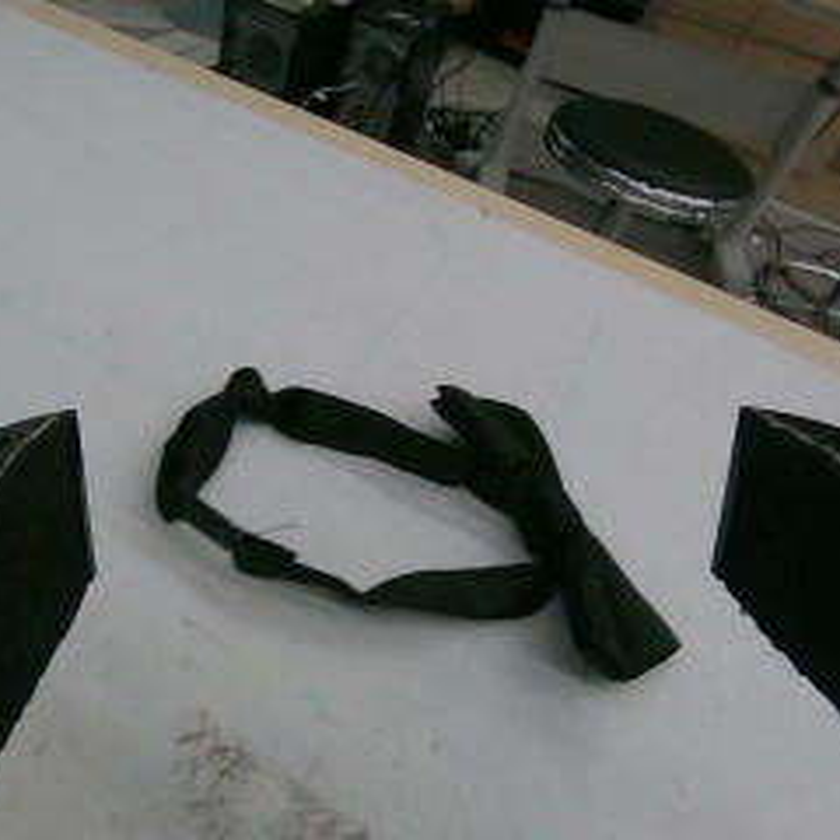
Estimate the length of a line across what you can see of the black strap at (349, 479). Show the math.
True size ≈ 12.4 cm
Edge pixels: (177, 430), (608, 554)
Apparent size = sqrt((608 - 177)^2 + (554 - 430)^2) = 448 px
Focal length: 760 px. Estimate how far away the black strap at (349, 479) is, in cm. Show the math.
Depth = focal length * true size / apparent size = 760 * 12.4 / 448 = 21.0 cm
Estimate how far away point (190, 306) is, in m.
0.276
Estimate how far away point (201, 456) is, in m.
0.210
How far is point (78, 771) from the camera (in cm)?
15.8
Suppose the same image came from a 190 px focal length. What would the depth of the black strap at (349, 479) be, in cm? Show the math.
Depth = focal length * true size / apparent size = 190 * 12.4 / 448 = 5.3 cm
